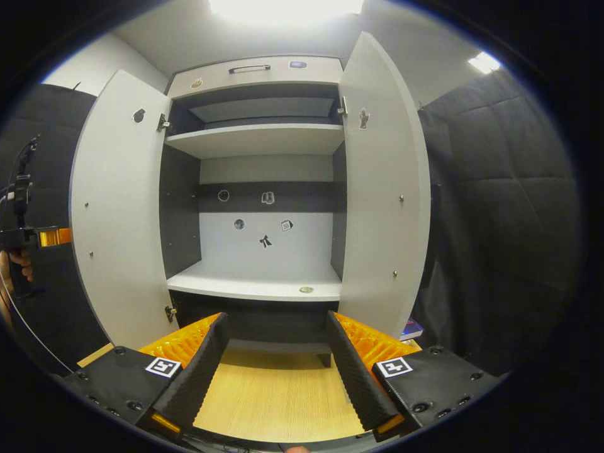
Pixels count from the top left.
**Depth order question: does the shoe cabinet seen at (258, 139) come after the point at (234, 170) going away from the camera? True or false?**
False.

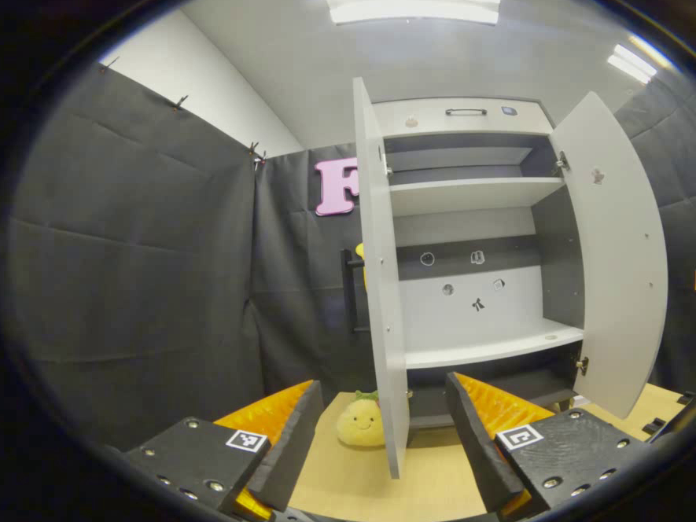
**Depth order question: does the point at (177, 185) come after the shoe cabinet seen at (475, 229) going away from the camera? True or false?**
True.

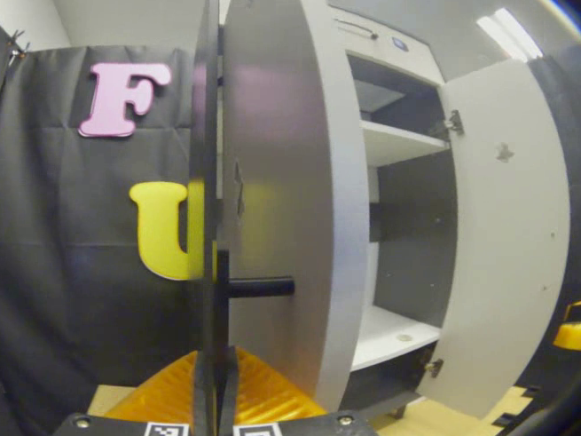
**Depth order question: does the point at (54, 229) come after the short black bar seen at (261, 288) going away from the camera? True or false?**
True.

